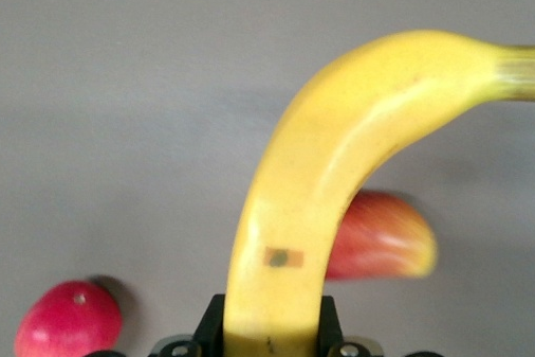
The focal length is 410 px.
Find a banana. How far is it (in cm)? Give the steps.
Position in the image: (399, 87)
Edge pixels: (224, 356), (475, 40)
Size in the image = sqrt((475 - 224)^2 + (356 - 40)^2) = 404 px
Real size: about 13.3 cm
Distance from the camera = focal length * real size / size in the image = 410 * 13.3 / 404 = 13.5 cm
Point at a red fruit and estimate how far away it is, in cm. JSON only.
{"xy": [73, 321], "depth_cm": 32.3}
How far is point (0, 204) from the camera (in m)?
0.390
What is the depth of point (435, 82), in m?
0.128
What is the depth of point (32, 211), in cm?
38.4
